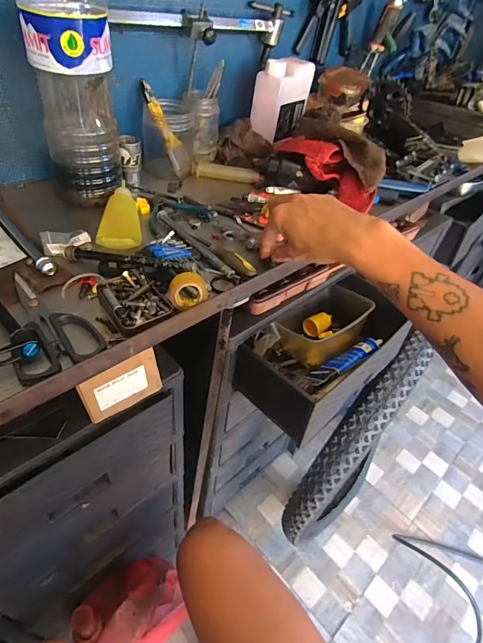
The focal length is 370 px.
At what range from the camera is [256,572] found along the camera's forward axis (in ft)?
1.794

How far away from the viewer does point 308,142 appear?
2.109 feet

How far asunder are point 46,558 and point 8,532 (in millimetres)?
156

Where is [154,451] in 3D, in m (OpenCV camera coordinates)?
(-0.137, 0.204, 0.583)

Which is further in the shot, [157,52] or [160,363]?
[157,52]

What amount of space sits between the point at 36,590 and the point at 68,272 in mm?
502

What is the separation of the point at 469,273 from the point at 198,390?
1715 millimetres

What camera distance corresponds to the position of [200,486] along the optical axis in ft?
2.929

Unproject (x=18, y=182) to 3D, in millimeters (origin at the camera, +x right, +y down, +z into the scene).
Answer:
(-371, -232, 598)

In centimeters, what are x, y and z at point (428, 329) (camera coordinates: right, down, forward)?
(17.2, 0.7, 34.9)

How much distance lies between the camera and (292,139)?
2.358 ft

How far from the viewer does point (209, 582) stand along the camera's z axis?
539mm

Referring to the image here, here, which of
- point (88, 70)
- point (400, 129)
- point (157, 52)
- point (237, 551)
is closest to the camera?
point (88, 70)

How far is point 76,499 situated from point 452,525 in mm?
1158

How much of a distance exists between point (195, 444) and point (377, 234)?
20.72 inches

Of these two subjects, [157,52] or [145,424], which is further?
[157,52]

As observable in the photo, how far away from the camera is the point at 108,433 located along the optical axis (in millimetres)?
460

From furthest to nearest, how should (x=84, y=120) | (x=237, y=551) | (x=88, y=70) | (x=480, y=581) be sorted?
(x=480, y=581), (x=237, y=551), (x=84, y=120), (x=88, y=70)

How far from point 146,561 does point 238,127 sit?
0.889 m

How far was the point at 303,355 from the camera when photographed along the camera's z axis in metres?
0.731

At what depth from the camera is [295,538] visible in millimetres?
836

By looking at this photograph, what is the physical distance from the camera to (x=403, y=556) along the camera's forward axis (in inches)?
42.50

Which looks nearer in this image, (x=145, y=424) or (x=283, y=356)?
(x=145, y=424)
